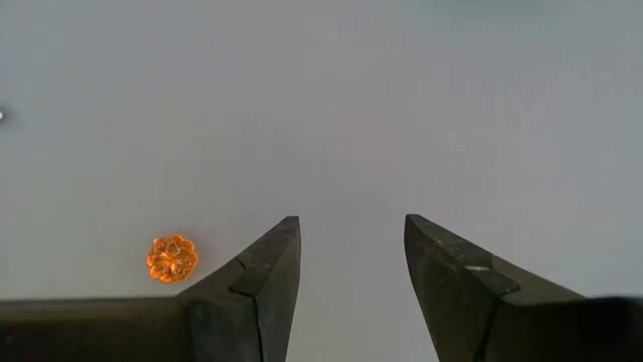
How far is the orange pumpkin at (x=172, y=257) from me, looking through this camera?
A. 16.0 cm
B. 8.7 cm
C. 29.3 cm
A
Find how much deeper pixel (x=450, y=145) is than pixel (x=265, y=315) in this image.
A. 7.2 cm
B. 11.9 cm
B
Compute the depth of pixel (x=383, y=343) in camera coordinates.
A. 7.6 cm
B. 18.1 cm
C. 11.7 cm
B
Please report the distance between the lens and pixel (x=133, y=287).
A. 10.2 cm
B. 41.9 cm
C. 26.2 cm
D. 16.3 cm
D
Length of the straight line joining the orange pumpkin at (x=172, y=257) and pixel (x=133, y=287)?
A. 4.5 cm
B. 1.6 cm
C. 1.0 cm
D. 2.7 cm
D
